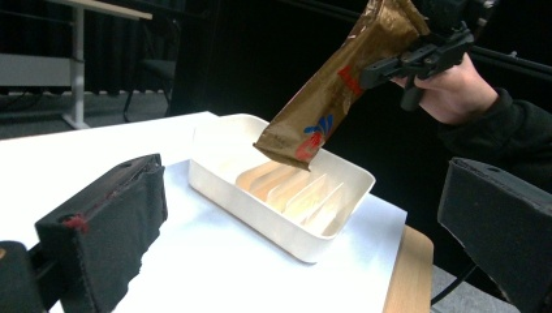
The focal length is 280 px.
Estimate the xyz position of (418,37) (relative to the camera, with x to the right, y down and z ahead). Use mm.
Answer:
(148, -124, 291)

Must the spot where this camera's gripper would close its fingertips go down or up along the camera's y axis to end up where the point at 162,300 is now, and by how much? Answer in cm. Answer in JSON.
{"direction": "down", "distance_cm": 11.7}

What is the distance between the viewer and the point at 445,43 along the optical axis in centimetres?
28.6

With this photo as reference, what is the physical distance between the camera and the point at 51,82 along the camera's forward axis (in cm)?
148.3

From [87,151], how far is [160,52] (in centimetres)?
228.2

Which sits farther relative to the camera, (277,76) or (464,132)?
(277,76)

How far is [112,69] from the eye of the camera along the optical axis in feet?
7.341

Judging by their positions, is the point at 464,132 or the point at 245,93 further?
the point at 245,93

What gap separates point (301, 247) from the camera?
1.058 ft

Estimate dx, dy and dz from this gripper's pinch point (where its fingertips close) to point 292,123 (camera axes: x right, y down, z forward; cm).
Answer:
(0.7, -4.1, 17.1)

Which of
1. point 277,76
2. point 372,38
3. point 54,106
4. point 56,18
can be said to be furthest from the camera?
point 54,106

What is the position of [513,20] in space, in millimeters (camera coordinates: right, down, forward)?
(797, -458, 943)

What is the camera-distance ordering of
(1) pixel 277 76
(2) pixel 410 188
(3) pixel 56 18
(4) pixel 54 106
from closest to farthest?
(2) pixel 410 188
(1) pixel 277 76
(3) pixel 56 18
(4) pixel 54 106

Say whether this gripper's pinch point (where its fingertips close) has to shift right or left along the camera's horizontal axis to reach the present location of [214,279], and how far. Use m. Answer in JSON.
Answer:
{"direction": "left", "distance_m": 0.071}

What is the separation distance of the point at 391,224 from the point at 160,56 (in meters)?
2.457

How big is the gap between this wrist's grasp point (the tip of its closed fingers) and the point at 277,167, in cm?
29.5

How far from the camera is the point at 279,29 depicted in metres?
1.283

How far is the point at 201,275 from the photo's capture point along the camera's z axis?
278 mm

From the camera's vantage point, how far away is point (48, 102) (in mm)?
1829

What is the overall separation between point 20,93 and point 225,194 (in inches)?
83.89

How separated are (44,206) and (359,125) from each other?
3.214 ft

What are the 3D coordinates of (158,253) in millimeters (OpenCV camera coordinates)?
(-120, 98, 286)

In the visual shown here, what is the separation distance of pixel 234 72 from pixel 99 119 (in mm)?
1114

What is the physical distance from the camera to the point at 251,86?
1.408 m

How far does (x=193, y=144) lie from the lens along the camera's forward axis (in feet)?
1.281

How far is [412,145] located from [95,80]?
2.287 meters

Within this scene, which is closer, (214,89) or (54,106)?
(214,89)
